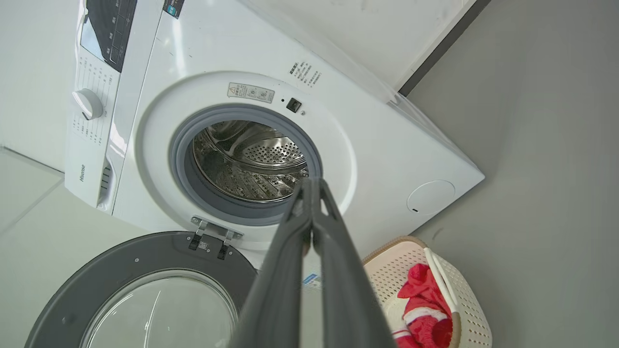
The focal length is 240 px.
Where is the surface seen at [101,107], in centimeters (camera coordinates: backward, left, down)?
(-44.6, 39.2, -12.4)

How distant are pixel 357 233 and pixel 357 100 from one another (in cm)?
37.2

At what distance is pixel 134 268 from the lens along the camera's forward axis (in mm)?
512

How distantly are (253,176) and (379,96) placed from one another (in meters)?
0.673

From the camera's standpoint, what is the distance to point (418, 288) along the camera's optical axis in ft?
1.700

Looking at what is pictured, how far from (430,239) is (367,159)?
1.029 ft

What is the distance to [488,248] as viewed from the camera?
0.502m

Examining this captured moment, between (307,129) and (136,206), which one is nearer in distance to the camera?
(307,129)

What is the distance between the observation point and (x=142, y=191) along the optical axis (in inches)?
22.21

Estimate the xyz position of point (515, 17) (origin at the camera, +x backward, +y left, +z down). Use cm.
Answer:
(-69.5, -63.9, -47.6)

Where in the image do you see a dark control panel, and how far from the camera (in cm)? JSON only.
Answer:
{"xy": [109, 29], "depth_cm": 37.0}

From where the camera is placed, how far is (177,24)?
1.182ft

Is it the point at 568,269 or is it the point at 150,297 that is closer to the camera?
the point at 568,269

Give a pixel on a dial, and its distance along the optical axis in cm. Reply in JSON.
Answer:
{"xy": [89, 102], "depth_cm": 42.7}

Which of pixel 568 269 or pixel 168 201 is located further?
pixel 168 201

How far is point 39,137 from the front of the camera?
1.089 metres

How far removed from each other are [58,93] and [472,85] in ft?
5.185

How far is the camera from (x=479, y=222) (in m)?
0.543

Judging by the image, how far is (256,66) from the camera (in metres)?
0.393
